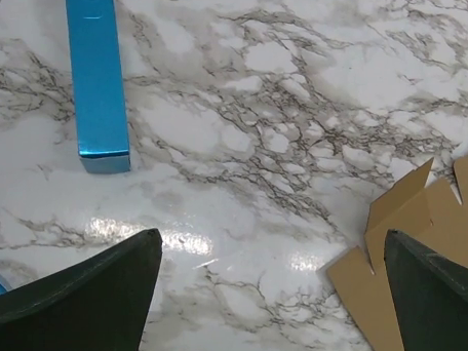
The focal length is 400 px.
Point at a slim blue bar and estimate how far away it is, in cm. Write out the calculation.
Pixel: (95, 61)
Endpoints: (71, 67), (120, 62)
Size in pixels = sqrt((120 - 71)**2 + (67 - 62)**2) = 49 px
Real size ~ 4.0 cm
Distance from the camera = focal length * real size / size in pixels = 400 * 4.0 / 49 = 32.7 cm
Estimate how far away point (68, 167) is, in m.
0.366
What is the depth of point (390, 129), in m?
0.466
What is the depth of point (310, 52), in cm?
46.1
